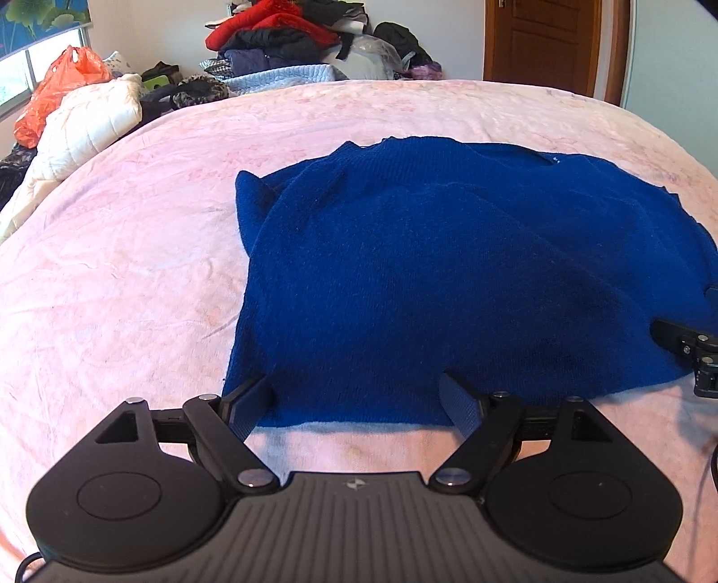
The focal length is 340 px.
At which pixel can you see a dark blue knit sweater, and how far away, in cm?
(448, 269), 18.1 cm

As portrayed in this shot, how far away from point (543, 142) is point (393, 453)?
1.360ft

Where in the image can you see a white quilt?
(85, 120)

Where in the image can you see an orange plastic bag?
(58, 85)

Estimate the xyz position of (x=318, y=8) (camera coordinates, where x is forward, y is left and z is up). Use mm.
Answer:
(1304, 196, 1554)

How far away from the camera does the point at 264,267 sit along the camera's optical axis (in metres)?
0.190

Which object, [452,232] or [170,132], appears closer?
[452,232]

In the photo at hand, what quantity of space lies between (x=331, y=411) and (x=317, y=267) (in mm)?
79

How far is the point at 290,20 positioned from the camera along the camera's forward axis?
121.5 cm

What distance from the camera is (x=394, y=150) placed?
275 mm

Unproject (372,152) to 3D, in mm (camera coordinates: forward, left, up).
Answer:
(275, -15, 126)

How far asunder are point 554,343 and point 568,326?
1.3 centimetres

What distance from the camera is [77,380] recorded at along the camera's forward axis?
0.163 meters

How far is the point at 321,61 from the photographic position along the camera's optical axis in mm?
1502

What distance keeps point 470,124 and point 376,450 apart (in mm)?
417

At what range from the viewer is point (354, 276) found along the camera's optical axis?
0.591 feet

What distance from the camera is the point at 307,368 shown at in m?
0.158

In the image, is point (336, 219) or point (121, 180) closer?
point (336, 219)

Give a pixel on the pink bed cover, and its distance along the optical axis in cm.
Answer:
(111, 269), 23.6 cm

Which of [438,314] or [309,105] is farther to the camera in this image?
[309,105]

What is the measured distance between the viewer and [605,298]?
0.476ft
